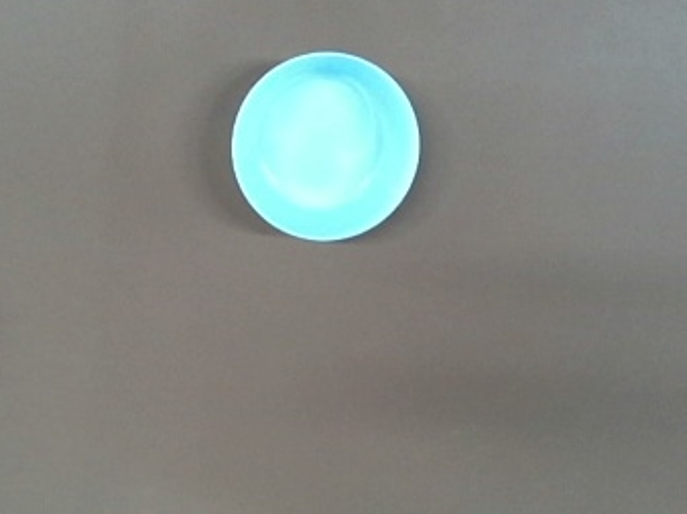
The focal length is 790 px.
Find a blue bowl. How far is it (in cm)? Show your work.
Pixel: (328, 135)
Edge pixels: (325, 51), (325, 240)
Apparent size = 240 − 51 = 189 px
Real size ≈ 12.2 cm
Distance = focal length × real size / apparent size = 790 × 12.2 / 189 = 51.0 cm
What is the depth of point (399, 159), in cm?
51.9
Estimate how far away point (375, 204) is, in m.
0.52
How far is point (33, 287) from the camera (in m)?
0.56
